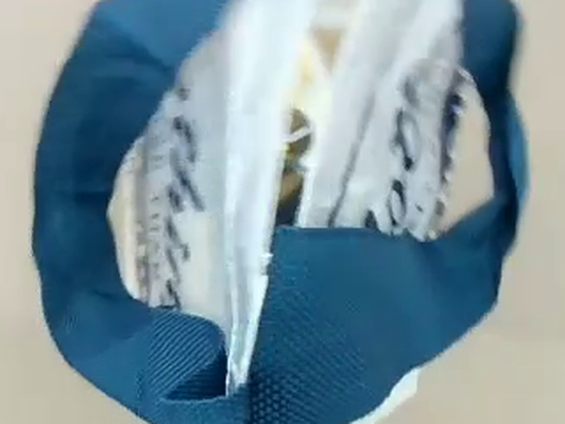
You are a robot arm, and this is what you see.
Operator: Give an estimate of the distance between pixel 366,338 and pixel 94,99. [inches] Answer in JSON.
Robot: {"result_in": 3.0}
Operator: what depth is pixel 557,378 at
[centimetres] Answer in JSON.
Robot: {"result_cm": 52.2}
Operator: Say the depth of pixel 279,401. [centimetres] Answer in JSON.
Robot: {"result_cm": 12.3}
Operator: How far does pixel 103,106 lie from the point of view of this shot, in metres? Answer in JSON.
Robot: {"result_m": 0.133}
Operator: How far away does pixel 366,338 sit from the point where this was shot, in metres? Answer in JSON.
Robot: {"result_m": 0.131}
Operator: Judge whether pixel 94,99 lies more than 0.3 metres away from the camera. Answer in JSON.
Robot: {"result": false}
